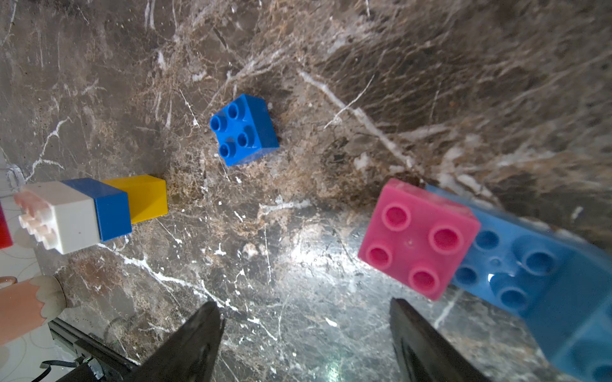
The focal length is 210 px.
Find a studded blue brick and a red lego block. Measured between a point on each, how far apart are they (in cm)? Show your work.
Studded blue brick: pixel (241, 125), depth ≈ 12.8 cm
Red lego block: pixel (421, 232), depth ≈ 7.6 cm
Difference in the image plane ≈ 9.4 cm
Depth difference = 12.8 − 7.6 = 5.2 cm
Straight-line distance = √(difference in the image plane² + depth difference²) = √(9.4² + 5.2²) = 10.7 cm
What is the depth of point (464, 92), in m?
0.09
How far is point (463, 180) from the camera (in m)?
0.10
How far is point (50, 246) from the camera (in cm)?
13.5
